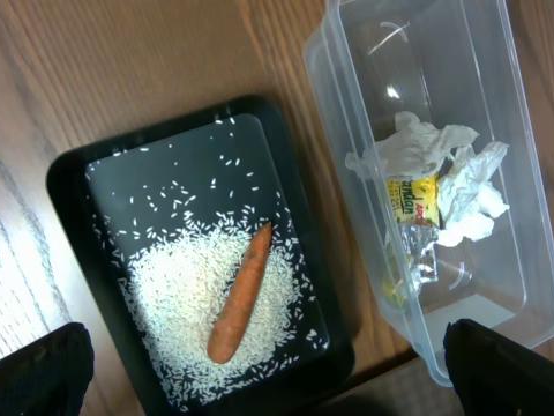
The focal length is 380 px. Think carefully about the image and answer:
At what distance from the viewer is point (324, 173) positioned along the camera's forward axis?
36.2 cm

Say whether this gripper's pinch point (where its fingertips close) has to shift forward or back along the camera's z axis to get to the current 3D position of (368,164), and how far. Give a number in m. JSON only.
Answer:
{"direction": "forward", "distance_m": 0.175}

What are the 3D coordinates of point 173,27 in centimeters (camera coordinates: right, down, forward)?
(-8.8, -15.3, 31.4)

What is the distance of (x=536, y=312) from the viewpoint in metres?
0.34

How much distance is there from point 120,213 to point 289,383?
230mm

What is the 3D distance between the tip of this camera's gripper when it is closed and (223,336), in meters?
0.25

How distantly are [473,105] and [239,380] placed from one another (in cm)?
33.2

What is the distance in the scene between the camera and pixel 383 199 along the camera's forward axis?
0.27 meters

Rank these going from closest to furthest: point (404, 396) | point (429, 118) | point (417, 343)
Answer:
point (417, 343) → point (429, 118) → point (404, 396)

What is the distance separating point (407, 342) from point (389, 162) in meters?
0.20

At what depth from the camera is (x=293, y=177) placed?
0.34 m

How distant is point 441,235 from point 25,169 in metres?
0.38

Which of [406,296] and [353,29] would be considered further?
[353,29]

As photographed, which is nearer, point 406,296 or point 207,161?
point 406,296

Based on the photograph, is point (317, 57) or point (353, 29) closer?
point (317, 57)

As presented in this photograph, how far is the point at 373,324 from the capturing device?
39.4 centimetres

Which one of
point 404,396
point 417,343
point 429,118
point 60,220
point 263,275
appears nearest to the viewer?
point 60,220

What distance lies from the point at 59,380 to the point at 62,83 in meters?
0.29

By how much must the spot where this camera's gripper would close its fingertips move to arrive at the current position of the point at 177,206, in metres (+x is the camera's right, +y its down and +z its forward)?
(-0.085, -0.035, 0.235)

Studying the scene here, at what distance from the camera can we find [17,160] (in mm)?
298

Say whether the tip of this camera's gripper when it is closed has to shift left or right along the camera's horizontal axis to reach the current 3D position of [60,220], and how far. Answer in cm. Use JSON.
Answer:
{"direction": "left", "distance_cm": 16.5}

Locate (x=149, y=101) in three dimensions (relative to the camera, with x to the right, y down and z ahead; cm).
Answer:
(-10.9, -9.1, 31.6)

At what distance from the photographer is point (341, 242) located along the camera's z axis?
0.37 m

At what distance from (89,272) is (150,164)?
0.337 ft

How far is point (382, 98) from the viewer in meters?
0.37

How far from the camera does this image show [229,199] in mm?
340

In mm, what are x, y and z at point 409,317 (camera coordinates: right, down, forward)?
(107, 88, 305)
